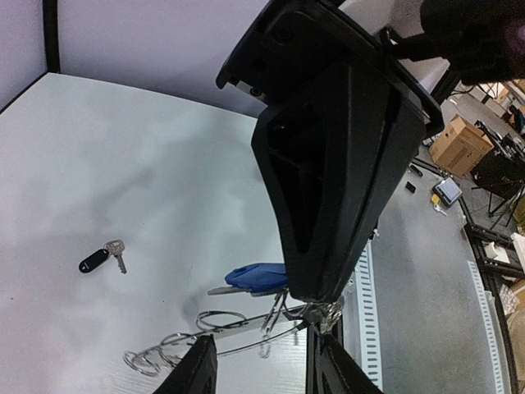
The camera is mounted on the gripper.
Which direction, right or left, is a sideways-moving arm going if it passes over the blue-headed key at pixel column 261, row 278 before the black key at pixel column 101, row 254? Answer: Left
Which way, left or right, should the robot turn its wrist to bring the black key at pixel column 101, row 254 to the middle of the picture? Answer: Left
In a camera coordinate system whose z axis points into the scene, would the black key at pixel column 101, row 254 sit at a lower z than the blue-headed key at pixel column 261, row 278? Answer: No
